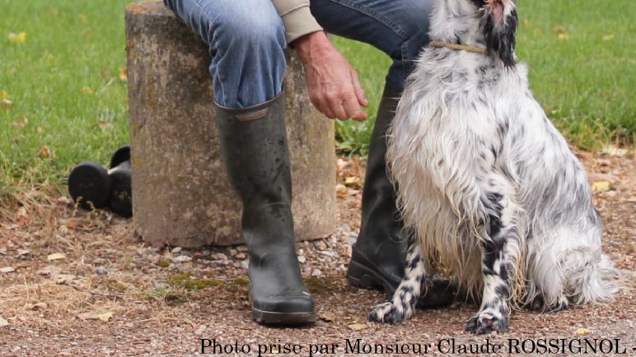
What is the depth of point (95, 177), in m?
8.648
